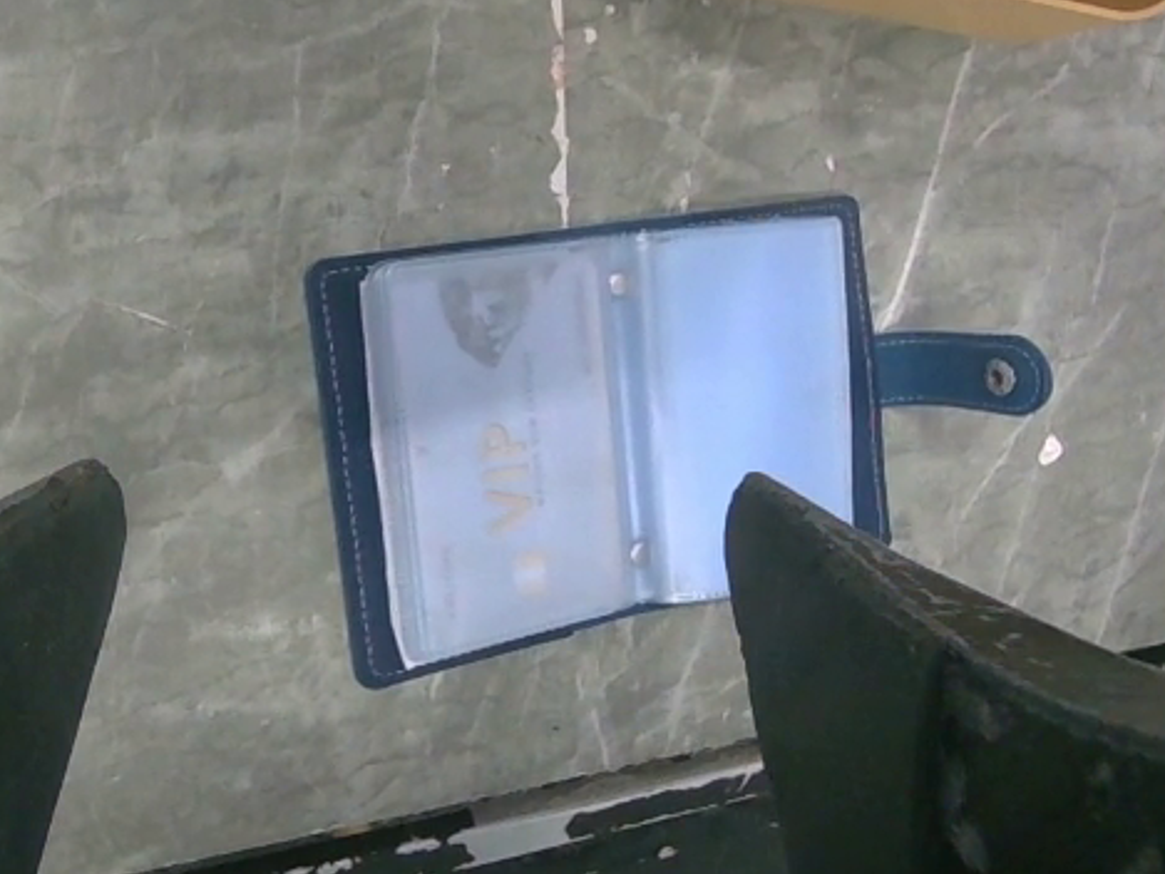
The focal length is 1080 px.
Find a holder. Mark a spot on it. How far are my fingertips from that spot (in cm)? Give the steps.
Where the fingertips would meet: pixel (420, 485), depth ≈ 14.9 cm
Holder: pixel (607, 430), depth ≈ 26.9 cm
Ahead = object depth − fingertip depth = 26.9 − 14.9 = 12.0 cm
Right of the fingertips ≈ 4.2 cm
Down from the fingertips ≈ 0.0 cm
Straight-line distance = √(ahead² + right² + down²) = √(12.0² + 4.2² + 0.0²) = 12.7 cm
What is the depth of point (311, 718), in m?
0.257
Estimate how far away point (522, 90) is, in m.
0.265
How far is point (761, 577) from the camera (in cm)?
12.8
